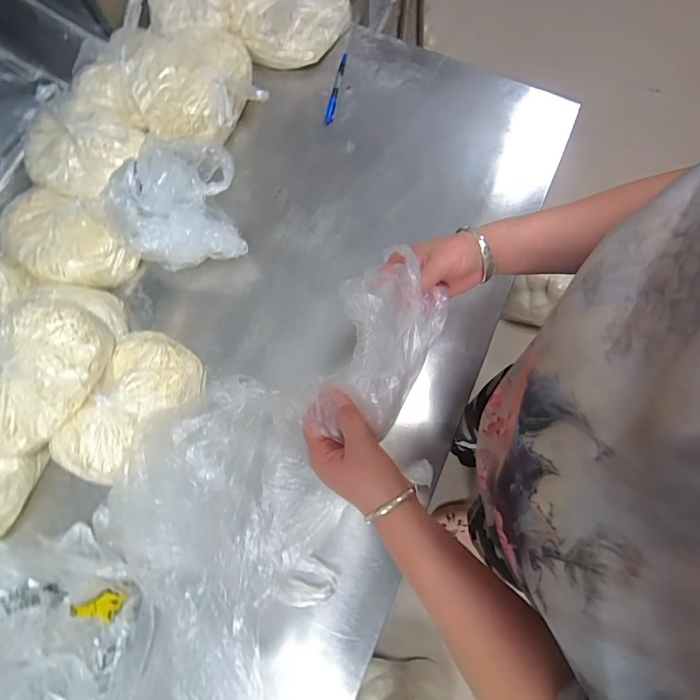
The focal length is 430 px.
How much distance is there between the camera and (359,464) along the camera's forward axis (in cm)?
36.4

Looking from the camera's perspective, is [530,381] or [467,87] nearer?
[530,381]

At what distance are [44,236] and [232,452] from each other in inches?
16.54

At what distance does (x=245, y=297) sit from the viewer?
0.670 metres

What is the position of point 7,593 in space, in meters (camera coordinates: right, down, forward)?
(-0.341, 0.245, 0.453)

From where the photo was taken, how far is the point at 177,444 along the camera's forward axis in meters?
0.477

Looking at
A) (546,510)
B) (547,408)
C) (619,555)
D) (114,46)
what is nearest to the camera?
(619,555)

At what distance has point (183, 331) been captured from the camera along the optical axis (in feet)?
2.157

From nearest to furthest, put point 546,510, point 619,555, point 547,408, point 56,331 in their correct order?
point 619,555, point 546,510, point 547,408, point 56,331

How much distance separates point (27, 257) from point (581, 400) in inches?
28.16

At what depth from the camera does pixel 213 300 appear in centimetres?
67.3

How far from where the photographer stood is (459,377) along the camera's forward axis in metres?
0.649

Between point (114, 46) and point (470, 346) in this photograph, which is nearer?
point (470, 346)

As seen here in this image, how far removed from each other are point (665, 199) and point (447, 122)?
55.7 centimetres

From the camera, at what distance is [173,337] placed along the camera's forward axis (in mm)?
651

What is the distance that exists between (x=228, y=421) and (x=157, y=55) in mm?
572

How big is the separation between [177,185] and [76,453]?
383mm

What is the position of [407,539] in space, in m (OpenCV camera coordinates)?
(0.047, 0.152, 0.342)

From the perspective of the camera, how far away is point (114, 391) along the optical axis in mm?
560

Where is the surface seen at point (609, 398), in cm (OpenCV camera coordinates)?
(15.2, 2.9, 24.5)

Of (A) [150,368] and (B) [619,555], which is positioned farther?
(A) [150,368]

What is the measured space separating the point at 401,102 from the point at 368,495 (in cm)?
66.5

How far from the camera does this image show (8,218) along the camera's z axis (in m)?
0.652
